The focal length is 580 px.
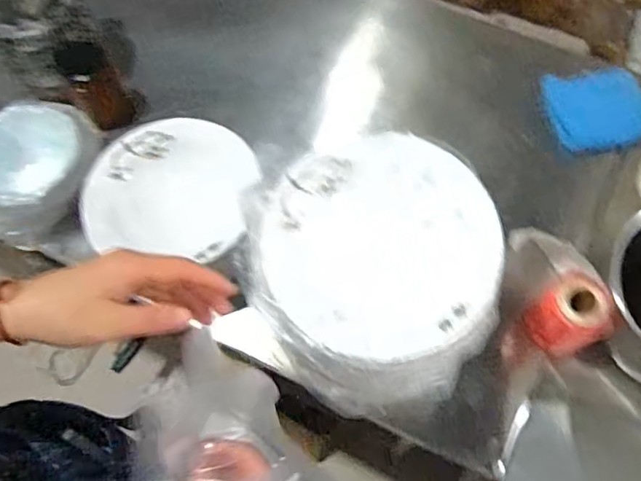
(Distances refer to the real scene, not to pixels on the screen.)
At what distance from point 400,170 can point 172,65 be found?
50.3 centimetres

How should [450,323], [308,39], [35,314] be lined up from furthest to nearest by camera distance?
[308,39]
[450,323]
[35,314]

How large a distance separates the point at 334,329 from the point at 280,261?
2.94 inches

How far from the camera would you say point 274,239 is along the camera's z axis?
487 mm

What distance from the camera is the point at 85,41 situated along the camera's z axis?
0.75 m

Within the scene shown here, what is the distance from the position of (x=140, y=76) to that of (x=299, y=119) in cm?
24.3

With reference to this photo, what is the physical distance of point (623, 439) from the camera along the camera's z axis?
0.77 m

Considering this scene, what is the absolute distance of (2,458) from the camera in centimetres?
47.9

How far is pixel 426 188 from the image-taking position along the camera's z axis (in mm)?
494

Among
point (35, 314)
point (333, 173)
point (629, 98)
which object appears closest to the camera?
point (35, 314)

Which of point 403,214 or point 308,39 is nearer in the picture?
point 403,214

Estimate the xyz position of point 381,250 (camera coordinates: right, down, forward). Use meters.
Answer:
(0.052, 0.008, 0.485)

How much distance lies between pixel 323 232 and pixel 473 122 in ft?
1.41

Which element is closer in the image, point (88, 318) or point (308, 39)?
point (88, 318)

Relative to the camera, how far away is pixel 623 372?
63.2 cm

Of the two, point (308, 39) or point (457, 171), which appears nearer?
point (457, 171)

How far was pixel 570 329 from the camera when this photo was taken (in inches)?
23.11

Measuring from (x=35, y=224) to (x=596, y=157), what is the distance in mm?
722

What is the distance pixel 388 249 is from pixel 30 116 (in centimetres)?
51.6

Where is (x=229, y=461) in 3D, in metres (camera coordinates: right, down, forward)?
(-0.070, 0.169, 0.442)

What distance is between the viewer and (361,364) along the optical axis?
0.44 m

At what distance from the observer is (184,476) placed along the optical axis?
0.44 m

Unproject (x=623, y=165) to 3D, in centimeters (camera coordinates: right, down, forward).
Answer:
(40.1, -10.0, 75.1)
